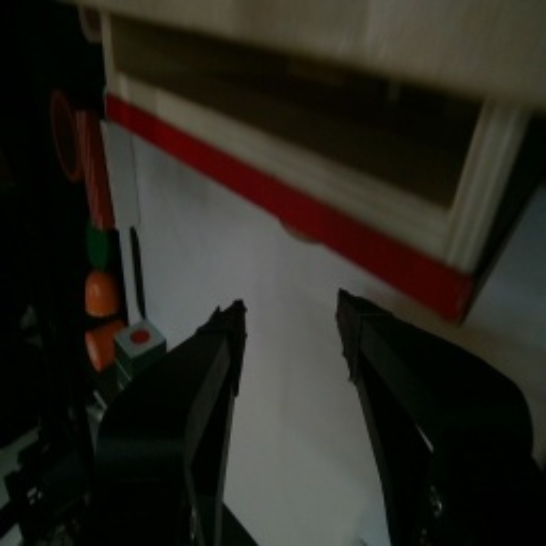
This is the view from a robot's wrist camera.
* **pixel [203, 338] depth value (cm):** 10.8
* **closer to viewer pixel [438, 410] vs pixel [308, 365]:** pixel [438, 410]
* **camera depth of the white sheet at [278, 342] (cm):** 24.6
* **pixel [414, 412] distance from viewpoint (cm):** 8.2
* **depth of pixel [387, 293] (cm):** 17.7
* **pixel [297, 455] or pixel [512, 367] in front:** pixel [512, 367]
